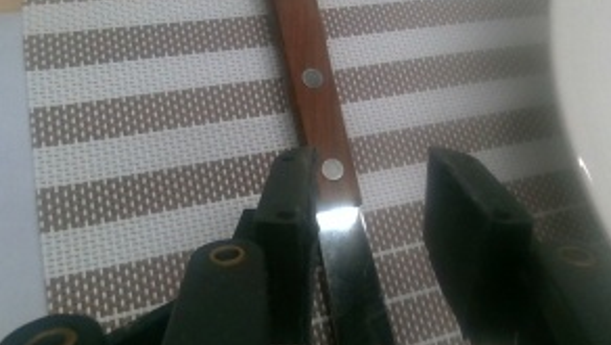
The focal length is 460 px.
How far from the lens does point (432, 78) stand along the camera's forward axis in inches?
5.72

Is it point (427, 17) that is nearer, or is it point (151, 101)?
point (151, 101)

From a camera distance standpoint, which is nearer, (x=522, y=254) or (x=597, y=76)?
(x=522, y=254)

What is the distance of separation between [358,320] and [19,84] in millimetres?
111

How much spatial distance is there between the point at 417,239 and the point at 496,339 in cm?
4.9

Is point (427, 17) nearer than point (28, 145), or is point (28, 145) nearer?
point (28, 145)

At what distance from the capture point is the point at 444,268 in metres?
0.091

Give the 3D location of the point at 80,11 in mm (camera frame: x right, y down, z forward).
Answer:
(-66, -47, 137)

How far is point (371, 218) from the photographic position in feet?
0.419

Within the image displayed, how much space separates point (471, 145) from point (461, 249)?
65mm

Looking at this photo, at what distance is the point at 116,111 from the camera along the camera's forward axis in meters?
0.128

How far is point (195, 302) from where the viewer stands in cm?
6.4

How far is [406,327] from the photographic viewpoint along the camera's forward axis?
119mm

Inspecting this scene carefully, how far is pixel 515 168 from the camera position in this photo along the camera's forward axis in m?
0.139

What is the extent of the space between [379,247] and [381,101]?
46 millimetres

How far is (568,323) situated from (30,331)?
0.073 m

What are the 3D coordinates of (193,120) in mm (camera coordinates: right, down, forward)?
(-31, -15, 130)

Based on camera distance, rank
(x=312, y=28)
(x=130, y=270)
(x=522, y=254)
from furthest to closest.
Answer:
1. (x=312, y=28)
2. (x=130, y=270)
3. (x=522, y=254)

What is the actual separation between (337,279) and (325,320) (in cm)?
1.1

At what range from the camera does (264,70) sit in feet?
0.453

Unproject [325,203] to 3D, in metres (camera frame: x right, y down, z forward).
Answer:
(0.006, 0.008, 0.122)

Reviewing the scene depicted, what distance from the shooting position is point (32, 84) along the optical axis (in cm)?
12.7

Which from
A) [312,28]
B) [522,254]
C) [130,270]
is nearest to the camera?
[522,254]
